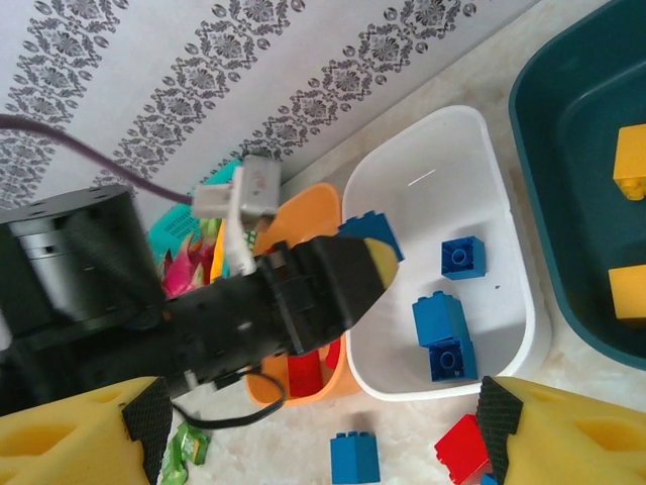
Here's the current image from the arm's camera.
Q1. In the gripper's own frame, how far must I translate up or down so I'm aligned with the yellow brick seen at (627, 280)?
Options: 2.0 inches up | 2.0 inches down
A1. 2.0 inches down

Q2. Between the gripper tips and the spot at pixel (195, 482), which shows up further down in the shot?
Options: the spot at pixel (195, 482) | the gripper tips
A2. the spot at pixel (195, 482)

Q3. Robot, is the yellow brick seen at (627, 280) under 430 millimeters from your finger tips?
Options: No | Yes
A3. Yes

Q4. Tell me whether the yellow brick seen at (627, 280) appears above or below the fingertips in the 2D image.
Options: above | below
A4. above

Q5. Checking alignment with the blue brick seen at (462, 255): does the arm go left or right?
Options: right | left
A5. right

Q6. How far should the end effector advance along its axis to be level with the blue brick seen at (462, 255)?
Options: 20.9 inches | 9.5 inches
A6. 9.5 inches

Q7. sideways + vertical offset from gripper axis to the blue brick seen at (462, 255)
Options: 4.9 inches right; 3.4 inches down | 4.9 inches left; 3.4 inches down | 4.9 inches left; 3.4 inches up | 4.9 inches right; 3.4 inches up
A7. 4.9 inches right; 3.4 inches down

